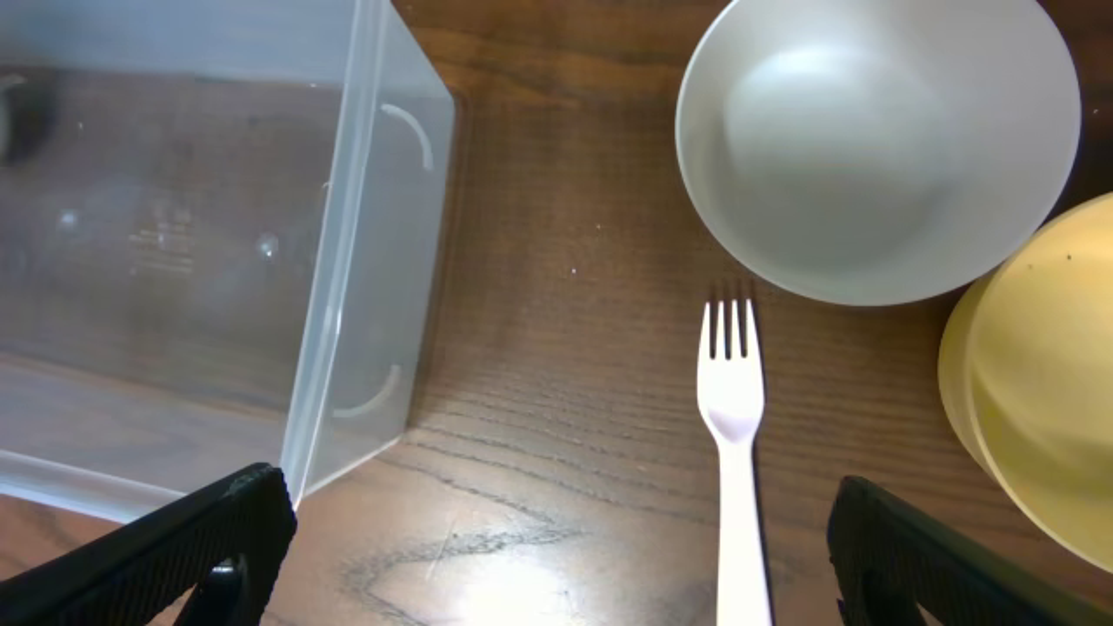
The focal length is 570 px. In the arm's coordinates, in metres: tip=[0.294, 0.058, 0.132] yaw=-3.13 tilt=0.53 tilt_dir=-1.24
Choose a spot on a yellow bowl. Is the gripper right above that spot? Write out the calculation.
Yellow bowl: at (1026, 350)
Going straight down, the gripper lands at: (616, 418)
Error right in the image: about 0.153 m
Error up in the image: about 0.028 m
Image right, in the arm's axes = (cos(yaw), sin(yaw)) = (cos(-3.13), sin(-3.13)) = (-1.000, -0.012)
Image up, in the arm's axes = (-sin(yaw), cos(yaw)) = (0.012, -1.000)
Move = error right * image right + error up * image up = 0.153 * (-1.000, -0.012) + 0.028 * (0.012, -1.000) = (-0.153, -0.030) m
Target = tip + move = (0.294, 0.058) + (-0.153, -0.030) = (0.141, 0.028) m
Length of the move = sqrt((-0.153)^2 + (-0.030)^2) = 0.156 m
Lined up (within 0.02 m)? 0.156 >= 0.02, so no
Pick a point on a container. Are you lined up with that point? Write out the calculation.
Container: at (226, 167)
Going straight down, the gripper lands at: (616, 418)
Error right in the image: about -0.188 m
Error up in the image: about 0.117 m
Image right, in the arm's axes = (cos(yaw), sin(yaw)) = (cos(-3.13), sin(-3.13)) = (-1.000, -0.012)
Image up, in the arm's axes = (-sin(yaw), cos(yaw)) = (0.012, -1.000)
Move = error right * image right + error up * image up = -0.188 * (-1.000, -0.012) + 0.117 * (0.012, -1.000) = (0.189, -0.115) m
Target = tip + move = (0.294, 0.058) + (0.189, -0.115) = (0.483, -0.057) m
Length of the move = sqrt(0.189^2 + (-0.115)^2) = 0.221 m
Lined up (within 0.02 m)? 0.221 >= 0.02, so no
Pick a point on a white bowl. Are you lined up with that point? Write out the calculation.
White bowl: at (879, 113)
Going straight down, the gripper lands at: (616, 418)
Error right in the image: about 0.105 m
Error up in the image: about 0.122 m
Image right, in the arm's axes = (cos(yaw), sin(yaw)) = (cos(-3.13), sin(-3.13)) = (-1.000, -0.012)
Image up, in the arm's axes = (-sin(yaw), cos(yaw)) = (0.012, -1.000)
Move = error right * image right + error up * image up = 0.105 * (-1.000, -0.012) + 0.122 * (0.012, -1.000) = (-0.104, -0.123) m
Target = tip + move = (0.294, 0.058) + (-0.104, -0.123) = (0.190, -0.065) m
Length of the move = sqrt((-0.104)^2 + (-0.123)^2) = 0.161 m
Lined up (within 0.02 m)? 0.161 >= 0.02, so no
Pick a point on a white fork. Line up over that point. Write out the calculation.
White fork: at (727, 388)
Going straight down, the gripper lands at: (616, 418)
Error right in the image: about 0.045 m
Error up in the image: about 0.013 m
Image right, in the arm's axes = (cos(yaw), sin(yaw)) = (cos(-3.13), sin(-3.13)) = (-1.000, -0.012)
Image up, in the arm's axes = (-sin(yaw), cos(yaw)) = (0.012, -1.000)
Move = error right * image right + error up * image up = 0.045 * (-1.000, -0.012) + 0.013 * (0.012, -1.000) = (-0.045, -0.014) m
Target = tip + move = (0.294, 0.058) + (-0.045, -0.014) = (0.249, 0.044) m
Length of the move = sqrt((-0.045)^2 + (-0.014)^2) = 0.047 m
Lined up already (within 0.02 m)? 0.047 >= 0.02, so no
